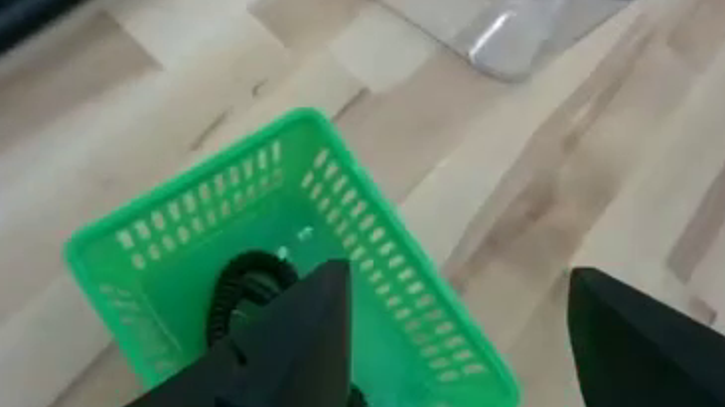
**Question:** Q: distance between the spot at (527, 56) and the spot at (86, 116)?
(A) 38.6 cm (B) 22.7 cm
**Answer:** (B) 22.7 cm

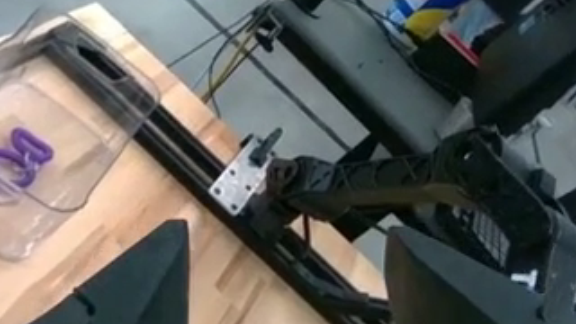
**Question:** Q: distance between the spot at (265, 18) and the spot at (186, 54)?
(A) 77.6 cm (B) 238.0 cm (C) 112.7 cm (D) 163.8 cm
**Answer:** (D) 163.8 cm

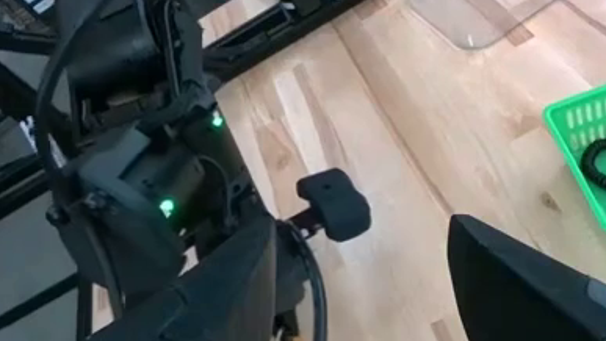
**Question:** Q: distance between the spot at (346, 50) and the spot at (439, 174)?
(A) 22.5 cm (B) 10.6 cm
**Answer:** (A) 22.5 cm

